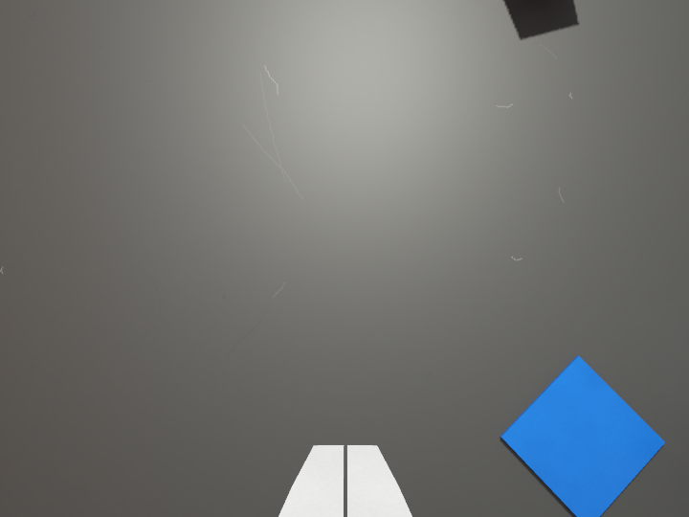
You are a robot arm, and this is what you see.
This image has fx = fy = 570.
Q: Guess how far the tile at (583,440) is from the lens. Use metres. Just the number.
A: 0.28
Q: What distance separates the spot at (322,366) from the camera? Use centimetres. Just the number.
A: 29
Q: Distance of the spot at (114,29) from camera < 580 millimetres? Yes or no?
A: Yes
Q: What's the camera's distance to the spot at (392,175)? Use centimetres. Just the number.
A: 31
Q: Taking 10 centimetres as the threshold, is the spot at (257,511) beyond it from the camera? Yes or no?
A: Yes
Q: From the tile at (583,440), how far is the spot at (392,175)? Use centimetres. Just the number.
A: 16
